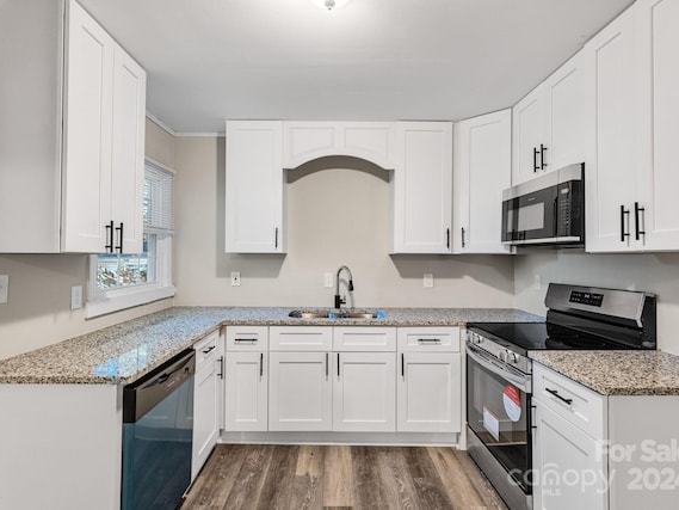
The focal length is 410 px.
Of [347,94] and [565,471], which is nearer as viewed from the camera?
[565,471]

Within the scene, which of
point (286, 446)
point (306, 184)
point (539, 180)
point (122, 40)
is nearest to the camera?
point (122, 40)

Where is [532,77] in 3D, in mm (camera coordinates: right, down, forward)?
(1145, -1053, 2435)

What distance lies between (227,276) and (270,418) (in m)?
1.26

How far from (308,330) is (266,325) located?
29 centimetres

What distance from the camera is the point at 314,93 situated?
2643 mm

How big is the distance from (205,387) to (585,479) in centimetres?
198

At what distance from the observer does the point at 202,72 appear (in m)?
2.36

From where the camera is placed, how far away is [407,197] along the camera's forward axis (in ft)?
10.4

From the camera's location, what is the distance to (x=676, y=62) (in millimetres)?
1518

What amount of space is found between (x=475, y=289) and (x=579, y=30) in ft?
6.89

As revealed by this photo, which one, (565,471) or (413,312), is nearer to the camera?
(565,471)

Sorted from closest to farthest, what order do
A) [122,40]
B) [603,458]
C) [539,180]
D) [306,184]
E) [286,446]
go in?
[603,458] < [122,40] < [539,180] < [286,446] < [306,184]

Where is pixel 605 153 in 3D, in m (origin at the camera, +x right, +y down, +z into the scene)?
(1.23, -0.47, 1.90)

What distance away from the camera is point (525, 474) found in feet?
6.43

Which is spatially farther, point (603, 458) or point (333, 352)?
point (333, 352)

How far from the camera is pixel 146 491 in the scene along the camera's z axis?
166 cm

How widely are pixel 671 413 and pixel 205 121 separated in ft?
10.6

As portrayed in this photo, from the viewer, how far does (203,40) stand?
201 cm

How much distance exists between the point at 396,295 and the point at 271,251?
3.73ft

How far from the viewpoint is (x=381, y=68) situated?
2.31m

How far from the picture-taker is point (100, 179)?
1883 millimetres

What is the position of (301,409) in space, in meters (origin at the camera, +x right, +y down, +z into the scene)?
(-0.27, 1.07, 2.84)
